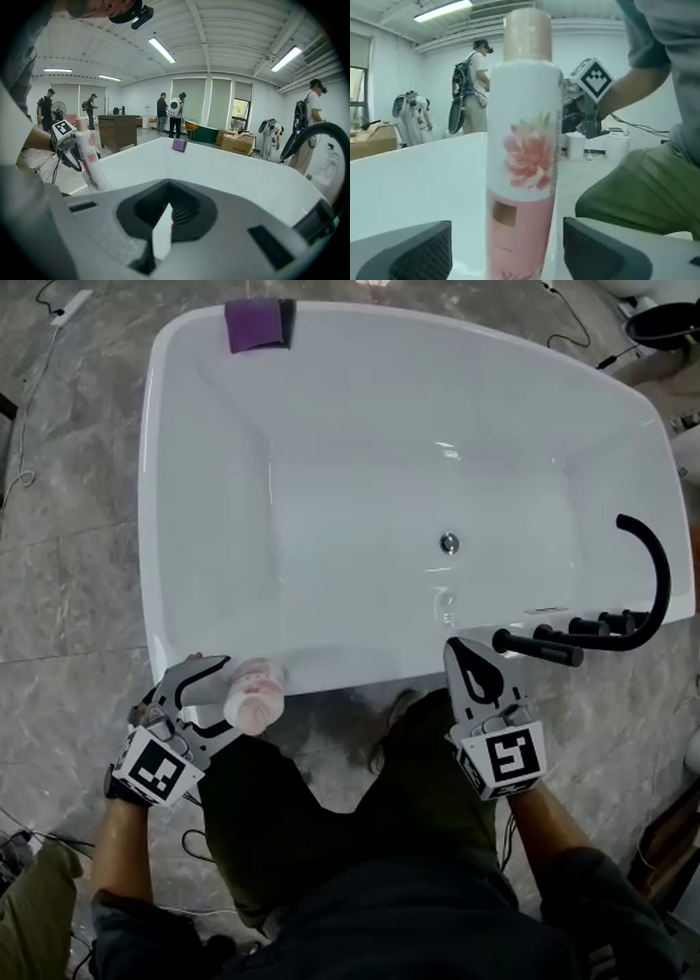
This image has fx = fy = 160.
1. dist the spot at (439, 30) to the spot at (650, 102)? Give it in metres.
5.03
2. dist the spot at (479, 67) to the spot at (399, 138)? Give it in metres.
1.55
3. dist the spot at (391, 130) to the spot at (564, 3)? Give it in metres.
3.66
